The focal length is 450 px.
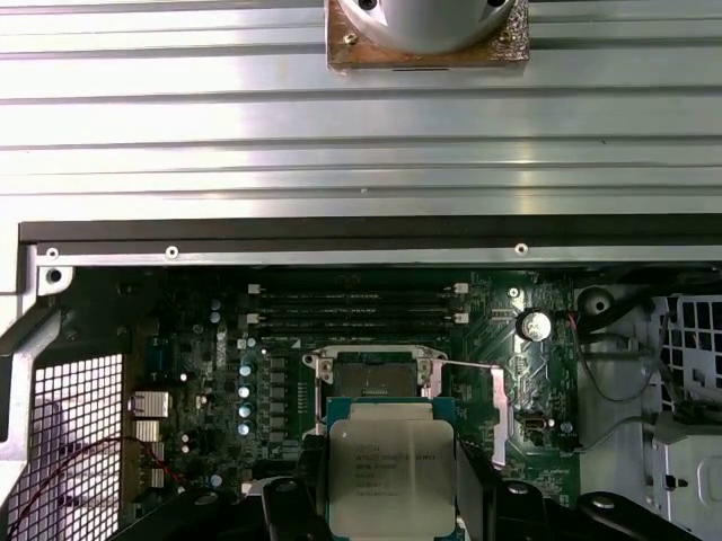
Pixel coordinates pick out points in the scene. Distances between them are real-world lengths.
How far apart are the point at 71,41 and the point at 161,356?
278mm

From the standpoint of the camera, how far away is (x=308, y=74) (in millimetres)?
357

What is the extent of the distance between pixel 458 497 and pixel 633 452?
0.25 m

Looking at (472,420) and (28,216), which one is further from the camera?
(28,216)

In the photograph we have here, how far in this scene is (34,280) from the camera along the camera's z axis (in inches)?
7.18

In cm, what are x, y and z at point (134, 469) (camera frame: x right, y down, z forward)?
(-15.1, 13.0, 29.7)

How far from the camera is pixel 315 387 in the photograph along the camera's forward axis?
1.027 feet

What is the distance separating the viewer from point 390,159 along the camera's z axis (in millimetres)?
351

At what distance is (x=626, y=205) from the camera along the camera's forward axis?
340mm

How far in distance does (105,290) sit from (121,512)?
0.516 ft

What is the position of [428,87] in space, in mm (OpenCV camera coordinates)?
(54, -150, 353)

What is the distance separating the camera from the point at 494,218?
0.17 meters

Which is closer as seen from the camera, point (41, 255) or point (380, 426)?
point (380, 426)

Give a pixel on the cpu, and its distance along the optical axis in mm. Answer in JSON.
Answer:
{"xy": [389, 475], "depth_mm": 150}

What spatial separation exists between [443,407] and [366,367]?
0.16 meters

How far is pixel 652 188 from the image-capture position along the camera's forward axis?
13.36 inches

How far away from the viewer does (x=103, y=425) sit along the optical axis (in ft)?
0.88

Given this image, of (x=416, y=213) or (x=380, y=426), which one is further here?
(x=416, y=213)
